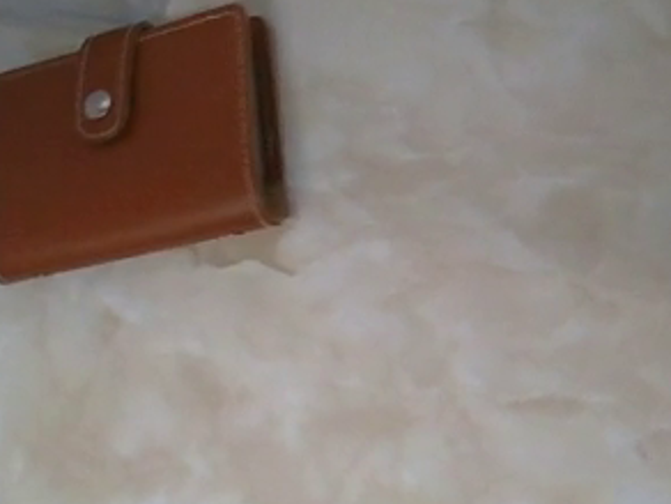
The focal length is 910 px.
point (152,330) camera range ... 30.7 cm
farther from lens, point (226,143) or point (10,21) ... point (10,21)
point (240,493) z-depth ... 28.2 cm
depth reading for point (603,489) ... 24.1 cm
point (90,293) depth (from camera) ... 32.0 cm
